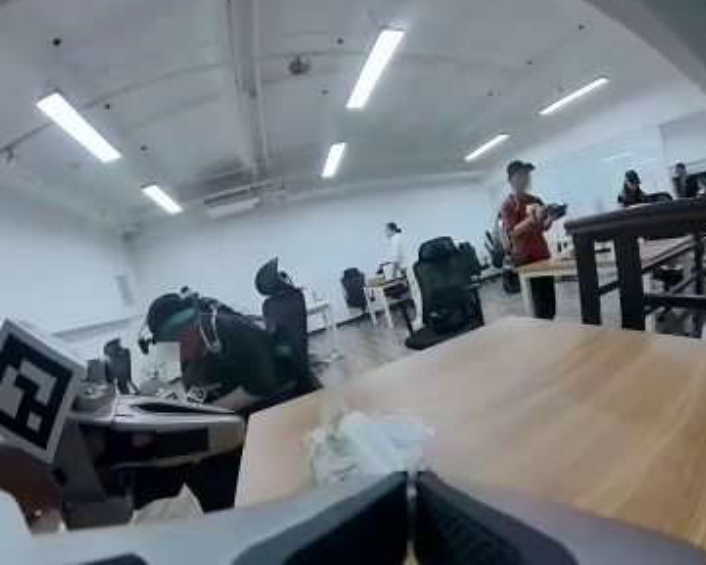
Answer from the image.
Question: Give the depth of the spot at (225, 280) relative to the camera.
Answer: 549 centimetres

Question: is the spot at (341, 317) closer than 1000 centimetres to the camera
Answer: Yes

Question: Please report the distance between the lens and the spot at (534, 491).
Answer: 21 centimetres

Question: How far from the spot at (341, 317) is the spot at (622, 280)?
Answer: 532 centimetres

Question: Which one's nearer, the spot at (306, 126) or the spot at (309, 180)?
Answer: The spot at (306, 126)

